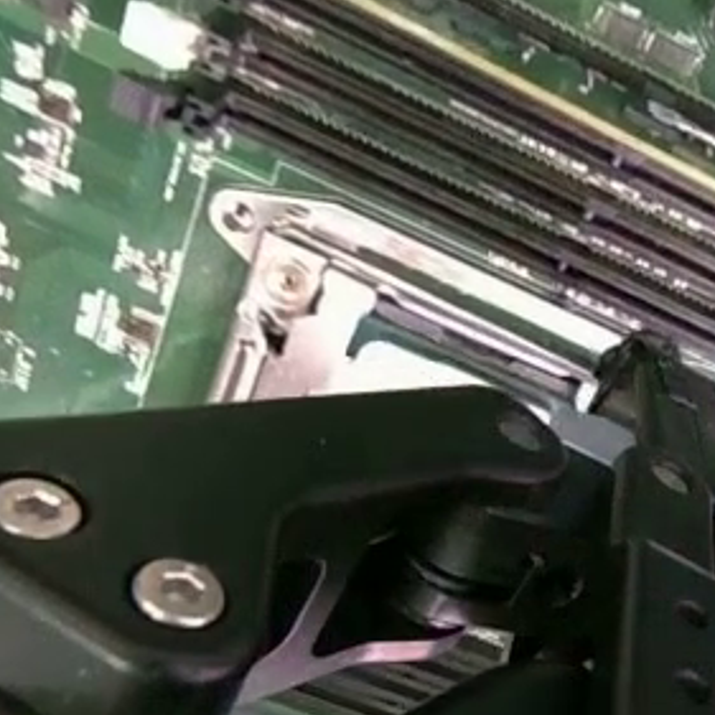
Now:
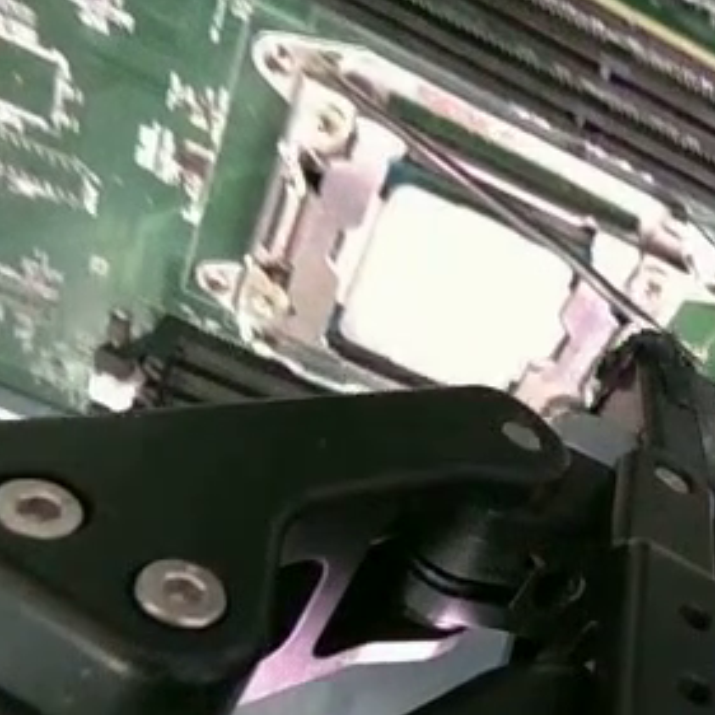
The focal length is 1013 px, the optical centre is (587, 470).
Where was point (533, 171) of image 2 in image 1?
[511, 322]
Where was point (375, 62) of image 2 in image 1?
[342, 215]
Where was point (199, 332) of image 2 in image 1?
hidden
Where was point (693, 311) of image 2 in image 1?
hidden
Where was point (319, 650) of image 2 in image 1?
on the gripper
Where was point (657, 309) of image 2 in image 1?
hidden
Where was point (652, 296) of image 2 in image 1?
hidden
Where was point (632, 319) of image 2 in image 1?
hidden
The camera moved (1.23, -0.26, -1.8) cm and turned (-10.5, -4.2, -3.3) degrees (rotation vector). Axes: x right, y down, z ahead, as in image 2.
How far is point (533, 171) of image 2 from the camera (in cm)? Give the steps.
Same point in image 1: (511, 322)
Lens distortion: small
With the camera's turn undone = (511, 322) rotated by (10.5, 4.2, 3.3) degrees = (598, 123)
Disparity in x = 598 - 533 = 65 px
Pixels from centre = 598 - 587 = 11 px
Depth = (focal length × move right - pixels from centre × move ahead) / disparity = (1013 × 1.23 - 11 × (-1.8)) / 65 = (1245.99 - (-19.8)) / 65 = 1265.79 / 65 = 19.5 cm
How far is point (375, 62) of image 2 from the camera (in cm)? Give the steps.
Same point in image 1: (342, 215)
Lens distortion: small
With the camera's turn undone = (342, 215) rotated by (10.5, 4.2, 3.3) degrees = (427, -1)
Disparity in y = -1 - 62 = -63 px
Pixels from centre = -1 - 470 = -471 px
Depth = (focal length × move down - pixels from centre × move ahead) / disparity = (1013 × (-0.26) - (-471) × (-1.8)) / (-63) = (-263.38 - 847.8) / (-63) = -1111.18 / (-63) = 17.6 cm
